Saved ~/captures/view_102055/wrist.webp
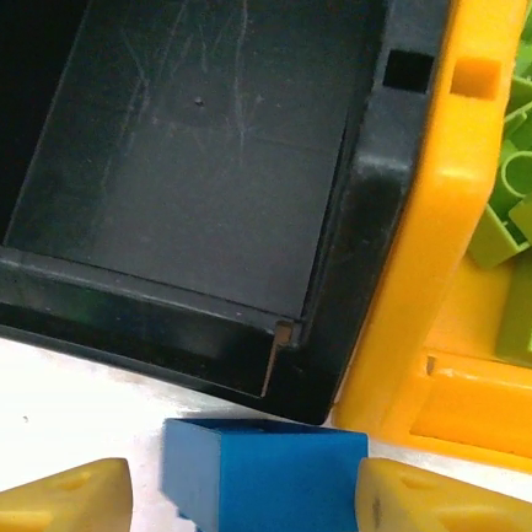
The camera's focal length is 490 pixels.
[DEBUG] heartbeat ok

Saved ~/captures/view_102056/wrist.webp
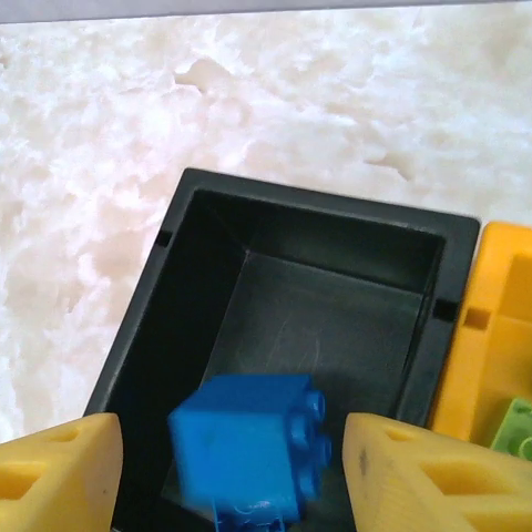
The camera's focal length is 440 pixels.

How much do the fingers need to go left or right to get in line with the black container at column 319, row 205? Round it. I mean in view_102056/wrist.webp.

Right by 0.03 m.

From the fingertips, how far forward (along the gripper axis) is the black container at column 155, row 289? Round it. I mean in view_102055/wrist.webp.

About 0.03 m.

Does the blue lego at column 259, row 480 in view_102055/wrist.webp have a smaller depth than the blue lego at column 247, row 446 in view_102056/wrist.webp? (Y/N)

Y.

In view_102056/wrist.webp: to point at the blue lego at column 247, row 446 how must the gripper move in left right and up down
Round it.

Right by 0.01 m, down by 0.04 m.

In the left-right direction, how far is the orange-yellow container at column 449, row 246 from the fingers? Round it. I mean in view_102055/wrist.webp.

Right by 0.03 m.

